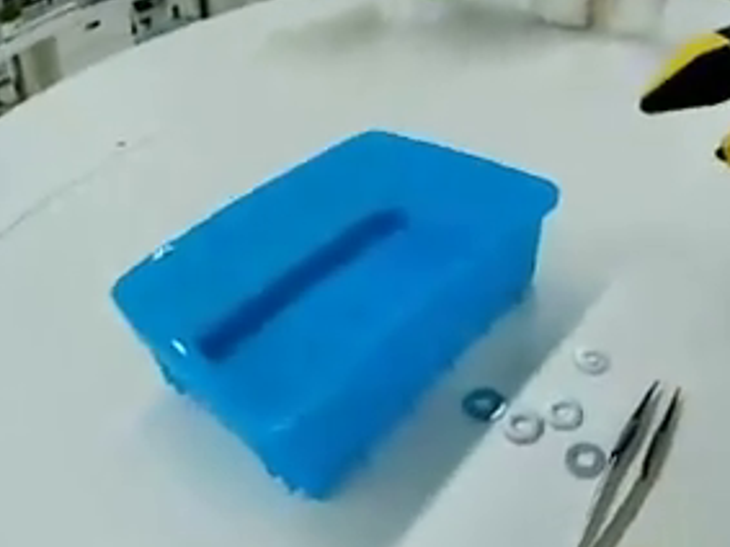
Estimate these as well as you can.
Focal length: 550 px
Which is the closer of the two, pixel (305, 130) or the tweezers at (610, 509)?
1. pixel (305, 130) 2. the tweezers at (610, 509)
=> 2.
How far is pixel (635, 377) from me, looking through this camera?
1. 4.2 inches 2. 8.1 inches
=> 2.
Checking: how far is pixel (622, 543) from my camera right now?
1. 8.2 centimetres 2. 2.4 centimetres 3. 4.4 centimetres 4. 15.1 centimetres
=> 4.
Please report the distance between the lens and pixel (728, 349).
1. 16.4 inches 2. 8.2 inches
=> 2.
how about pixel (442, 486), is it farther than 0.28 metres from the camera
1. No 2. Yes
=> 1.
